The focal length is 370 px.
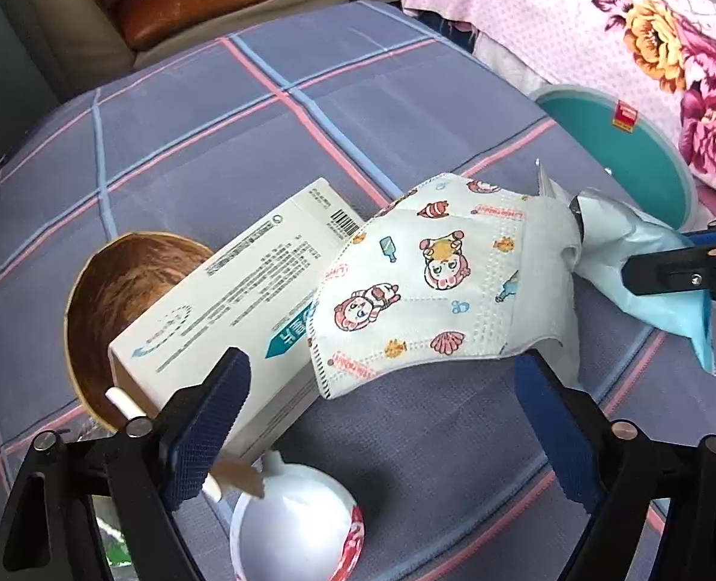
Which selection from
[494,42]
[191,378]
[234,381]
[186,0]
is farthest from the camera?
[186,0]

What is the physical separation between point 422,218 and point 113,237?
0.211m

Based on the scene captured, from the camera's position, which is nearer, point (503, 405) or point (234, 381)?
point (234, 381)

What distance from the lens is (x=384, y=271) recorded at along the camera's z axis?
0.137 meters

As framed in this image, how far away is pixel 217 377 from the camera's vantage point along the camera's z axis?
0.310 feet

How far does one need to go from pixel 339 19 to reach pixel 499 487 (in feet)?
1.445

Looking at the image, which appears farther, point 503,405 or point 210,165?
point 210,165

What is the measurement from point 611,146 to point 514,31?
236 millimetres

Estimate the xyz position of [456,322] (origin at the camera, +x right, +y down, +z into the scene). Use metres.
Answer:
(0.033, 0.011, 0.122)

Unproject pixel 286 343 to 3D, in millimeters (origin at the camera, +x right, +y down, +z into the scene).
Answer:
(-28, 21, 145)

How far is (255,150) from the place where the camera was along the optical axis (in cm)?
24.0

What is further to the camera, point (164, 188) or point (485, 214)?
point (164, 188)

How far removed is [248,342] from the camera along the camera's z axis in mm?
140

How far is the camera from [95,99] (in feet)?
0.998

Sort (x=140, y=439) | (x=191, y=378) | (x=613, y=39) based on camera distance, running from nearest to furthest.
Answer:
1. (x=140, y=439)
2. (x=191, y=378)
3. (x=613, y=39)

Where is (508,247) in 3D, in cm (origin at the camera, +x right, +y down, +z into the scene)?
(5.4, -1.5, 12.6)

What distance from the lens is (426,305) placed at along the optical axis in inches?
5.02

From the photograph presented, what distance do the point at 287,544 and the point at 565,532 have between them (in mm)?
130

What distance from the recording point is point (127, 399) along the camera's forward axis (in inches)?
4.47

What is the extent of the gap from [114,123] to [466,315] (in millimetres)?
358

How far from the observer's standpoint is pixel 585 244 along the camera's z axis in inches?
5.08

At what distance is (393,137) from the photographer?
0.238m
